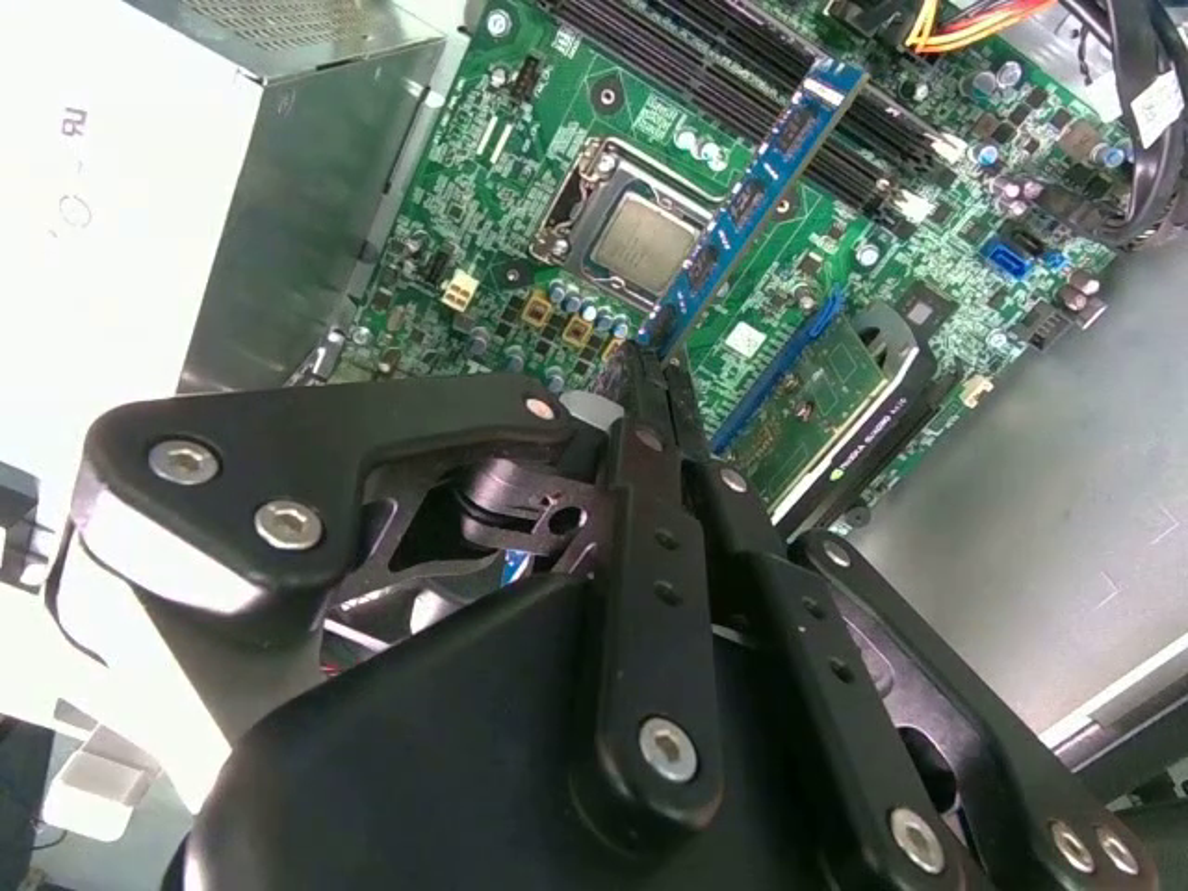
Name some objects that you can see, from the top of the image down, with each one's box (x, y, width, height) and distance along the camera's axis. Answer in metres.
1. green expansion card: [336, 0, 785, 523], 0.266 m
2. black cable bundle: [1043, 0, 145, 251], 0.183 m
3. metal power supply box: [0, 0, 446, 479], 0.140 m

